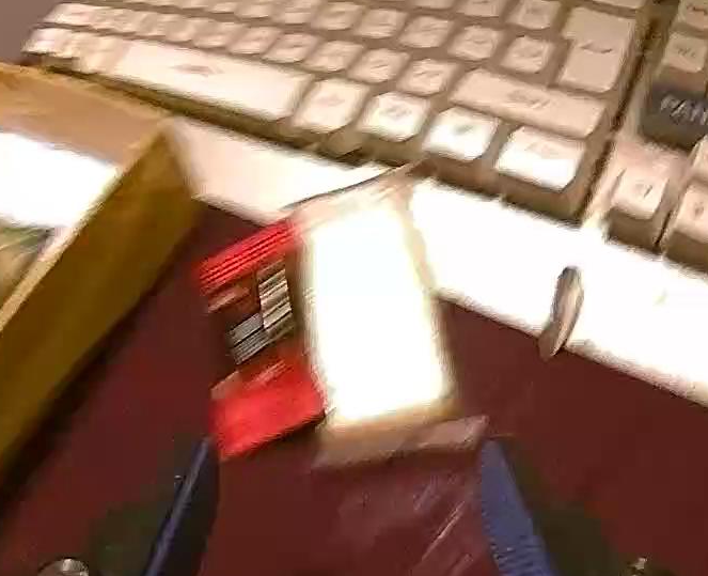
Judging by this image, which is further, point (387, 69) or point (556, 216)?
point (387, 69)

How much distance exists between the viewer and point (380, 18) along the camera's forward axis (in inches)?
8.97

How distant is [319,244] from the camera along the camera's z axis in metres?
0.20

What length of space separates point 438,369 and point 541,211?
0.199 ft

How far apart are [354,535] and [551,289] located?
0.09 m

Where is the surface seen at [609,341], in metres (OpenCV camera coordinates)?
(0.071, 0.015, 0.174)

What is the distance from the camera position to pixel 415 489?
0.16m

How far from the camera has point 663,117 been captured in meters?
0.18

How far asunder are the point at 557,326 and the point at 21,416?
16.4cm

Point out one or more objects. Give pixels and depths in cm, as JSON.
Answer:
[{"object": "red packet", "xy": [260, 346], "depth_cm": 18.3}, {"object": "pale packet", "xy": [382, 325], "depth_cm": 18.0}, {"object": "tray", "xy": [73, 314], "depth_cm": 19.4}]

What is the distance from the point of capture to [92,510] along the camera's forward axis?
179mm

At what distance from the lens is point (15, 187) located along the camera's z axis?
0.881 ft

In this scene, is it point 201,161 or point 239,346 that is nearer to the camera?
point 239,346

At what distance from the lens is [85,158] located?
265 mm

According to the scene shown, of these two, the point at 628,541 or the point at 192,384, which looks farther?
the point at 192,384

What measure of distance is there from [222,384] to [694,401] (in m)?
0.13

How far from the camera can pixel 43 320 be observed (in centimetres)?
18.4

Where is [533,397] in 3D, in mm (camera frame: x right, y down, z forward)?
(48, 29, 171)
